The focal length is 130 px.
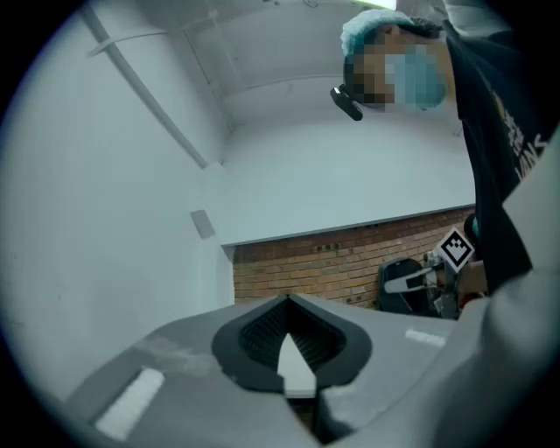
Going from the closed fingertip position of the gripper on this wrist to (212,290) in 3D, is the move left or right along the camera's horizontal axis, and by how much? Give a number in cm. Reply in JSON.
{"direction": "left", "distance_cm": 49.4}

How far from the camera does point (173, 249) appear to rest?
685 millimetres

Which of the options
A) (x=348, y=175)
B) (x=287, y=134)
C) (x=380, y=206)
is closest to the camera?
(x=380, y=206)

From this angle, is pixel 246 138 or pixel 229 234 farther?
pixel 246 138

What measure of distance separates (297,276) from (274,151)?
1152mm

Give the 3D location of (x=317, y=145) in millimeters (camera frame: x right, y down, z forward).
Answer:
(333, -769, 1117)

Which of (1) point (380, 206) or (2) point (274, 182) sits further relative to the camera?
(2) point (274, 182)

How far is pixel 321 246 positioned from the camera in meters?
0.96

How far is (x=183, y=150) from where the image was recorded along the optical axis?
32.33 inches

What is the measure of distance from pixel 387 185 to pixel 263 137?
131.8 centimetres

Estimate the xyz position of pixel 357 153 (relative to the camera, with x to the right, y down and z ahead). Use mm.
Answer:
(674, -655, 1001)

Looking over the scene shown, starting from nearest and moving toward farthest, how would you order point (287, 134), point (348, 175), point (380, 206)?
point (380, 206)
point (348, 175)
point (287, 134)

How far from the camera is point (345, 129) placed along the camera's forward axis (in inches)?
44.81

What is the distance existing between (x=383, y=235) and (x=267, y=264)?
0.94 metres

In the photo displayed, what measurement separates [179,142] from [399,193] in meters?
1.76

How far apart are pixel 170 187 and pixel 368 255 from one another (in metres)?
1.47

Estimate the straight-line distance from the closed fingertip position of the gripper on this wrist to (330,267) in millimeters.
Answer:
894

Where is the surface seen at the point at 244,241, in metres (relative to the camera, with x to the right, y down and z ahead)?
(-0.275, 0.107, 0.944)

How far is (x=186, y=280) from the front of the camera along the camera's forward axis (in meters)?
0.73

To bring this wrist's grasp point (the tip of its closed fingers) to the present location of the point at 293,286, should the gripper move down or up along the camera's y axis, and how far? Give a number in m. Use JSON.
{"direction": "down", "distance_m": 0.383}

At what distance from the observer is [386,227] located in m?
0.89

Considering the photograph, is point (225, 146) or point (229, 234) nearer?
point (229, 234)

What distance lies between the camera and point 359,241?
0.91 m

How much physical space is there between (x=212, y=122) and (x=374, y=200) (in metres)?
1.72

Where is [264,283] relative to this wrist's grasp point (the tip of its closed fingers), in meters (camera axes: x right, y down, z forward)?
(-0.140, 0.384, 0.842)

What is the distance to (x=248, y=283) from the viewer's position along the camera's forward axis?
974mm

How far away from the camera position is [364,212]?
834 millimetres
